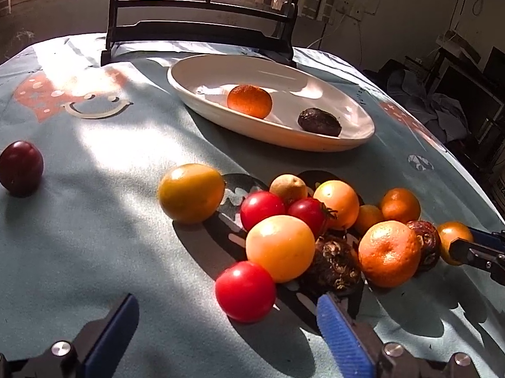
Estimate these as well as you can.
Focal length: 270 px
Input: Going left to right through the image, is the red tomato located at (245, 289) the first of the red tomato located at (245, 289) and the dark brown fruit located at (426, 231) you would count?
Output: yes
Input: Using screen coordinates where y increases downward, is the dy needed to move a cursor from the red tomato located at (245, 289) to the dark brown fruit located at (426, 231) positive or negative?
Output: negative
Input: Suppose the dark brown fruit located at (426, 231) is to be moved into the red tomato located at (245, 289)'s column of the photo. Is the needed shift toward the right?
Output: no
